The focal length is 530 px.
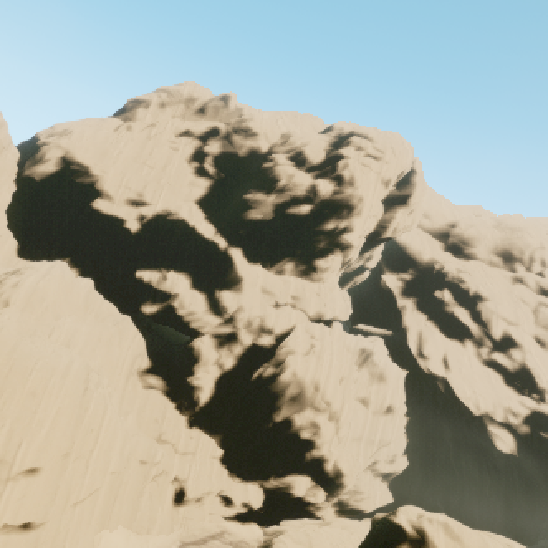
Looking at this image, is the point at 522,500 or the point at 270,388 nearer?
the point at 270,388

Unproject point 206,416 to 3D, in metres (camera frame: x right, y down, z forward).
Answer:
(-5.76, 11.33, 43.73)

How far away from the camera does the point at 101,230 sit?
49937 mm

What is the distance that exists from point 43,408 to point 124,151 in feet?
106

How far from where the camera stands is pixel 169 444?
40907 mm

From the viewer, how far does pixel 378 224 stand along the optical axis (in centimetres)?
5763

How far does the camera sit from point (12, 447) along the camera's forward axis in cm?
2511

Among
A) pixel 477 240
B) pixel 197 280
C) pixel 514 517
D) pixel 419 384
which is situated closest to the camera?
pixel 197 280

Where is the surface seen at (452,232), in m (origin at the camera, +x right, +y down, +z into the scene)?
(23.51, -6.11, 78.15)

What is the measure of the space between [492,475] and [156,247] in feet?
123

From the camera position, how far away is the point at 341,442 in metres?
49.6

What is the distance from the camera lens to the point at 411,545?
833 inches

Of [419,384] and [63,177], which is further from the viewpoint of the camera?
[419,384]

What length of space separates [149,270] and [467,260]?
43927mm

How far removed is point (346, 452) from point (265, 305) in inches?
557

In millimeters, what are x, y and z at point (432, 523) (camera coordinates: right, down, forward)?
(5388, 8817, 21440)

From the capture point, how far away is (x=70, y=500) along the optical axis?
2880 centimetres

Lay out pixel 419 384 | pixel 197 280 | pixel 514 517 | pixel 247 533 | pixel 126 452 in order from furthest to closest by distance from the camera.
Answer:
pixel 419 384 > pixel 514 517 > pixel 197 280 > pixel 247 533 > pixel 126 452

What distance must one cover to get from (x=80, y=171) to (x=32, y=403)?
28.7 metres

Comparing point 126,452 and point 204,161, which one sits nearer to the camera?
point 126,452

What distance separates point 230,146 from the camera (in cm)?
5690

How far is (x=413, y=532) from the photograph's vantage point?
2126cm

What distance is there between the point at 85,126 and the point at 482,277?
49815mm
